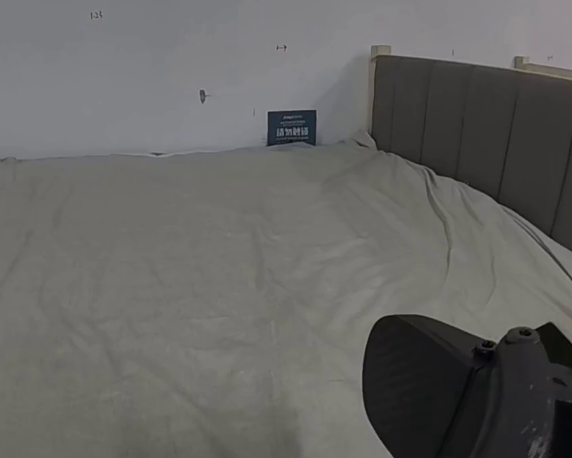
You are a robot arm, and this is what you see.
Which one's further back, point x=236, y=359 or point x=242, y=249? Point x=242, y=249 is more distant.
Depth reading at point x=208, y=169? 102.0 cm, roughly.
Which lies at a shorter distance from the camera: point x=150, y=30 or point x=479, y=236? point x=479, y=236
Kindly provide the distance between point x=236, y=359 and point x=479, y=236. Approximately 49.6 cm.
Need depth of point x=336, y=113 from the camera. I'd estimate 133.4 cm.
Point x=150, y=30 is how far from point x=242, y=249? ~81.7 cm
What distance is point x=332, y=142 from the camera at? It's 137.4 cm away.
